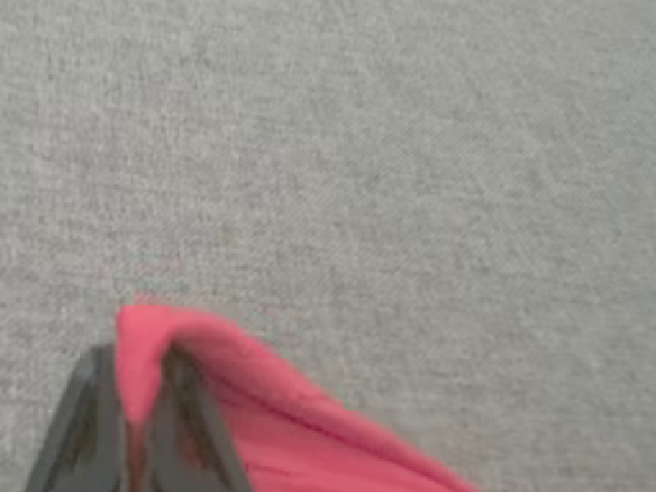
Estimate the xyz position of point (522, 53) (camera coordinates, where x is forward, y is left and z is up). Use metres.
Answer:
(0.201, -0.043, 0.044)

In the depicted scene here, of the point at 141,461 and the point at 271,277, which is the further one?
the point at 271,277

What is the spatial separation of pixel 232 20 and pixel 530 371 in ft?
0.289

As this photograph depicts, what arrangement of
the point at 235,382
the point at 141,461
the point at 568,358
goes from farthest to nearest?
the point at 568,358
the point at 235,382
the point at 141,461

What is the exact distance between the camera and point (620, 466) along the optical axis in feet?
0.435

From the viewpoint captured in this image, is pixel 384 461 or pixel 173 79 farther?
pixel 173 79

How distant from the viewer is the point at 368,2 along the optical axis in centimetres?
19.1

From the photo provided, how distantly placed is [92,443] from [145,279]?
3.9 centimetres

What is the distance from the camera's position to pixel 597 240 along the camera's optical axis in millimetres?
166

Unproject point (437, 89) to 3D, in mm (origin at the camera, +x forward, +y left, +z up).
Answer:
(177, -22, 32)

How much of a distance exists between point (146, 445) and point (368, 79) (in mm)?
107

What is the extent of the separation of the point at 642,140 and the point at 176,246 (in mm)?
119

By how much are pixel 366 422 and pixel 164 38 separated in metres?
0.083

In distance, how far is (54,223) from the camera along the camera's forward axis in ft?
0.377

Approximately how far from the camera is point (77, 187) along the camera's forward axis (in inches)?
4.76

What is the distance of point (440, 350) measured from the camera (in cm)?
13.2

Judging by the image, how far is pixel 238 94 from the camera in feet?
0.495

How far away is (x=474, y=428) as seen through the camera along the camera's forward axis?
0.125m

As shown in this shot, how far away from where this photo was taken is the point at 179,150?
0.135 m

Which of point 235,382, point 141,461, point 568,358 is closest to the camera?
point 141,461

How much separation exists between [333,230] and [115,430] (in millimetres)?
65

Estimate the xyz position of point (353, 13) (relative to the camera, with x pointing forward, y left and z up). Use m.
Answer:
(0.185, -0.005, 0.051)
